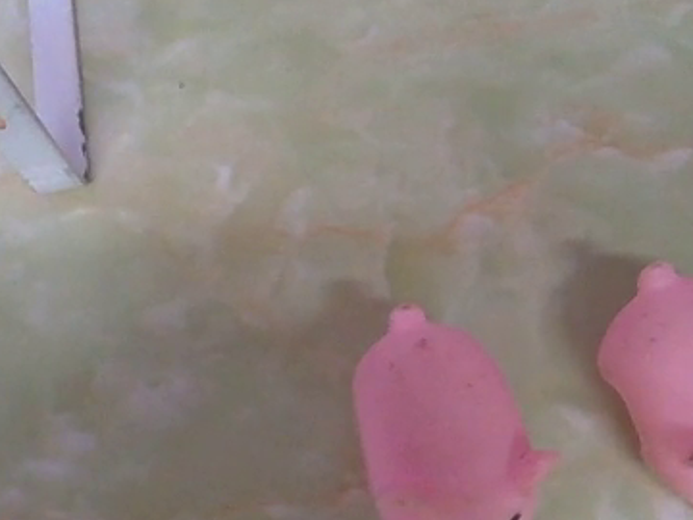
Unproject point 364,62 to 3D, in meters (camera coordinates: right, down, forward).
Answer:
(0.004, -0.049, 0.190)

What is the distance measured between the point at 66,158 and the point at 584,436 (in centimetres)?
12.6

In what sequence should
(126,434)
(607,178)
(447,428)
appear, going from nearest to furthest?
(447,428) < (126,434) < (607,178)

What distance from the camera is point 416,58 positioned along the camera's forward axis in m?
0.190

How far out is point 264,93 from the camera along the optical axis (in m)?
0.188

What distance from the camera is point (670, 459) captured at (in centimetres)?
14.2

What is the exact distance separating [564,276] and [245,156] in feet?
0.256

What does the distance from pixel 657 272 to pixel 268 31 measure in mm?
109

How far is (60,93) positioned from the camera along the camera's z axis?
0.186 m

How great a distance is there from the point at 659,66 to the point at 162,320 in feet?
0.432

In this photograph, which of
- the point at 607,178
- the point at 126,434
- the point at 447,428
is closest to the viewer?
the point at 447,428

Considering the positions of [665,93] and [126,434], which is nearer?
[126,434]

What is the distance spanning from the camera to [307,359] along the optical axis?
6.48 inches

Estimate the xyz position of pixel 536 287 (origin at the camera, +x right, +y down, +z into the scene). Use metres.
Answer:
(0.041, 0.006, 0.170)

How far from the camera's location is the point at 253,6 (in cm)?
19.6

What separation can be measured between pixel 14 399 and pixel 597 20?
0.543 ft

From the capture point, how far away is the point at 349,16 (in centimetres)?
19.5

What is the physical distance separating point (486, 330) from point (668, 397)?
0.128 feet

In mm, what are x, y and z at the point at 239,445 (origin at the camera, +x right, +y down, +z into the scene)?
(-23, 39, 158)

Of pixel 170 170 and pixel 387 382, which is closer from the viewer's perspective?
pixel 387 382

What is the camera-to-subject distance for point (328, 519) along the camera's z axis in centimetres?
15.3

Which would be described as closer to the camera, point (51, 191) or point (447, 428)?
point (447, 428)

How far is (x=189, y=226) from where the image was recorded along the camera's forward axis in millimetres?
176
